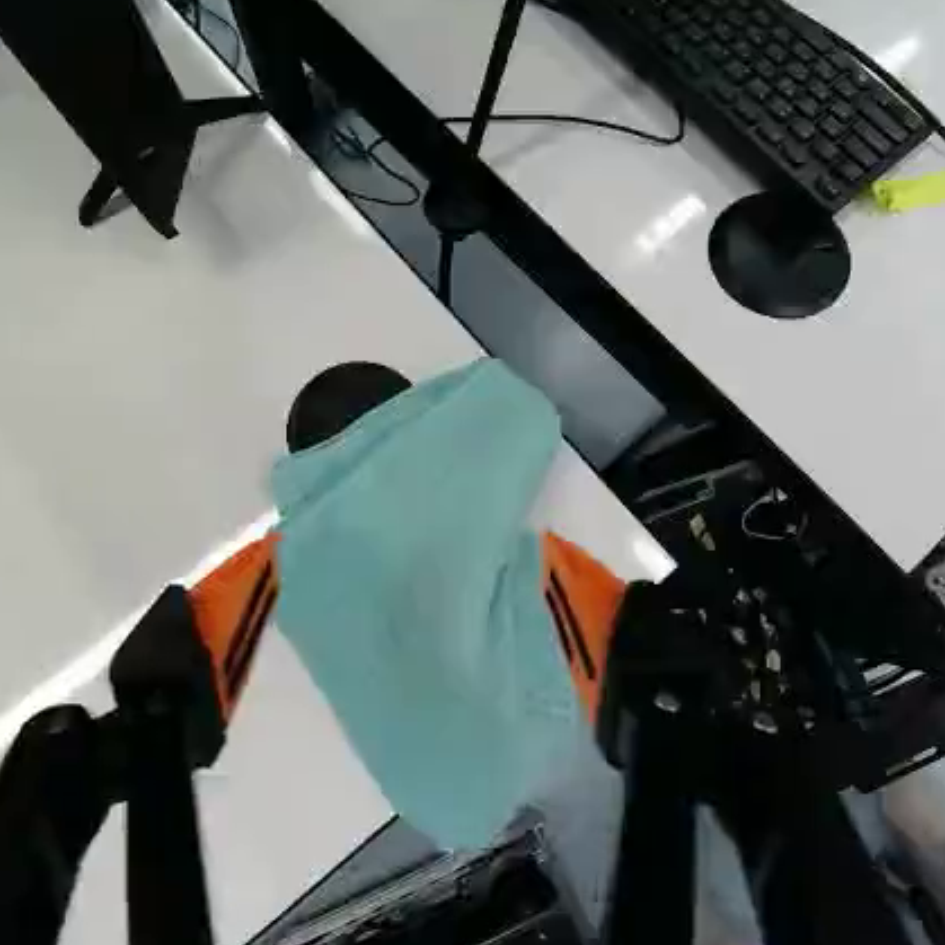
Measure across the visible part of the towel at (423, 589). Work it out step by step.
Physical size ≈ 25.6 cm
Opposite edges: (411, 386), (440, 846)
Size in pixels = √((440 − 411)² + (846 − 386)²) = 461 px
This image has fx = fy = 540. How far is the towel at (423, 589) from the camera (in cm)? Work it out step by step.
Distance = focal length × physical size ÷ size in pixels = 540 × 25.6 ÷ 461 = 30.0 cm
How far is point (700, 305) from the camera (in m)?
0.344
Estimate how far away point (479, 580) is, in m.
0.272
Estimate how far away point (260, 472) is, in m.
0.336
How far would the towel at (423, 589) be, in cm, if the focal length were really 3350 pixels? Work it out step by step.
Distance = focal length × physical size ÷ size in pixels = 3350 × 25.6 ÷ 461 = 186.0 cm
